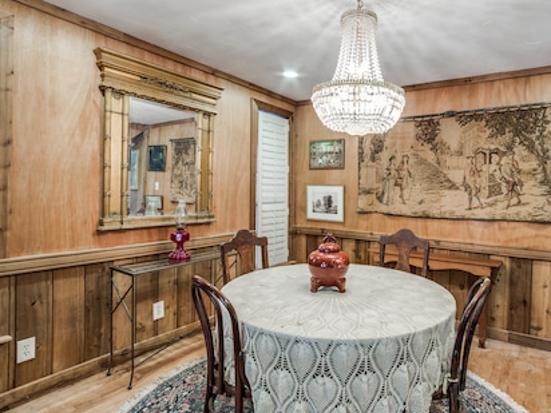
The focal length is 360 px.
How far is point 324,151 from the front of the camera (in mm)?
4224

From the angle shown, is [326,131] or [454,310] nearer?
[454,310]

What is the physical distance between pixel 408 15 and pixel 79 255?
2665 mm

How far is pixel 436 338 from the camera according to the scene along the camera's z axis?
4.98 feet

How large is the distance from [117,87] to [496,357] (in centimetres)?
361

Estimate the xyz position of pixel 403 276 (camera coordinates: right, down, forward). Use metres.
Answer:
(0.86, 0.46, 2.35)

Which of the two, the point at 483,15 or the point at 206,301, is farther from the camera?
the point at 206,301

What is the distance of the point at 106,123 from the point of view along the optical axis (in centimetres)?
277

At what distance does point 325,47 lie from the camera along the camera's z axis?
8.98ft

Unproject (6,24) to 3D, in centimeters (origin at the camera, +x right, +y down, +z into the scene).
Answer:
(-152, -106, 233)

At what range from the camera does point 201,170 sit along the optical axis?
341 centimetres

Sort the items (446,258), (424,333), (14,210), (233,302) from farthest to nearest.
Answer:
1. (446,258)
2. (14,210)
3. (233,302)
4. (424,333)

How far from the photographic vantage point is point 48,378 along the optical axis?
2.62m

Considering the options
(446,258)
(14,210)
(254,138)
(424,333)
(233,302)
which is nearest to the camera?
(424,333)

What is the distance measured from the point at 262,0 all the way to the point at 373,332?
1.91 metres

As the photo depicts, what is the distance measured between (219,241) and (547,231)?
2.95 metres

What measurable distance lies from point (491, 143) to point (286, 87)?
2.14 m

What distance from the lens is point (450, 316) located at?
1628mm

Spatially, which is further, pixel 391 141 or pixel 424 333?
pixel 391 141

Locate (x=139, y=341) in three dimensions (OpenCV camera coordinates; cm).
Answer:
(-102, 105, 310)

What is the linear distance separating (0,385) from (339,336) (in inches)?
84.9

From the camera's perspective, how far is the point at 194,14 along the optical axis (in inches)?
94.4

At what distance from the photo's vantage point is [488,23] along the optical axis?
7.00 ft
